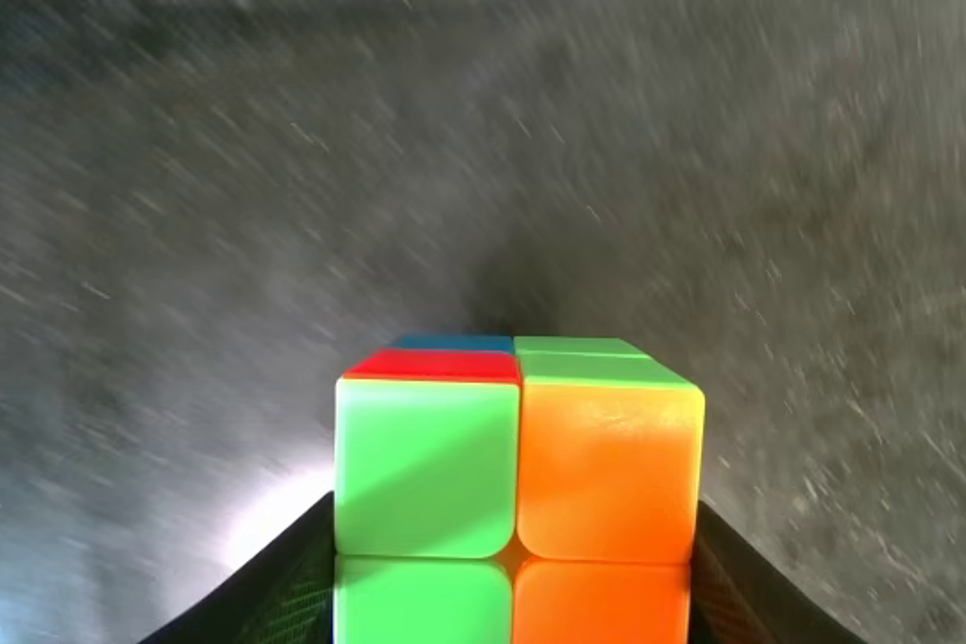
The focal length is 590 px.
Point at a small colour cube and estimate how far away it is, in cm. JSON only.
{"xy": [383, 605], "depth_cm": 8.2}
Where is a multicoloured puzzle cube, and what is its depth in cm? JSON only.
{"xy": [519, 440], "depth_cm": 8.2}
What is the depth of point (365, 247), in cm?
17.8
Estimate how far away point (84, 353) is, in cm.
17.3
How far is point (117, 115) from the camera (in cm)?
17.7
